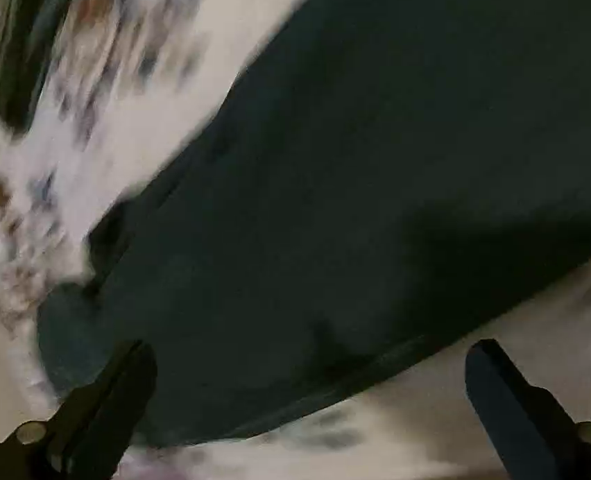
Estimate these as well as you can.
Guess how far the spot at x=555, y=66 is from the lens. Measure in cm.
9.8 cm.
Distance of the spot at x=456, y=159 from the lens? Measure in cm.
Close to 12.4 cm.
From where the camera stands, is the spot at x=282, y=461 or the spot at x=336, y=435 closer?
The spot at x=336, y=435.
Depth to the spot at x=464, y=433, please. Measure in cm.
The spot at x=464, y=433 sits about 16.8 cm away.
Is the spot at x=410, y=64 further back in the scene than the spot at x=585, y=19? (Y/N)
Y
